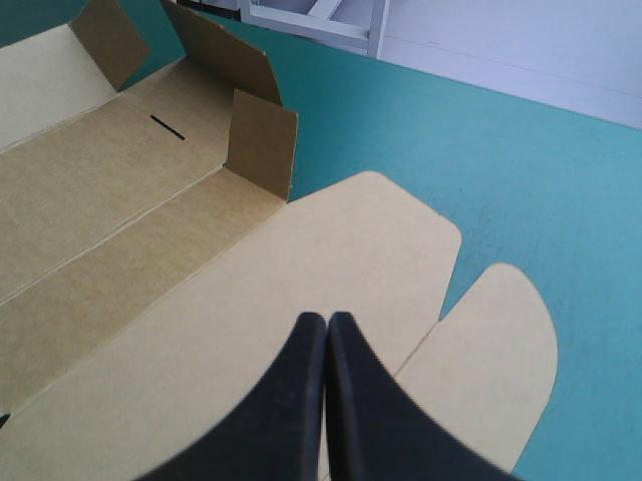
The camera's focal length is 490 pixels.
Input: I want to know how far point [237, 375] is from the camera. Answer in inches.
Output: About 14.9 inches
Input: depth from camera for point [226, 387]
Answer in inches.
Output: About 14.6 inches
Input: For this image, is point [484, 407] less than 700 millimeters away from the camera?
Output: Yes
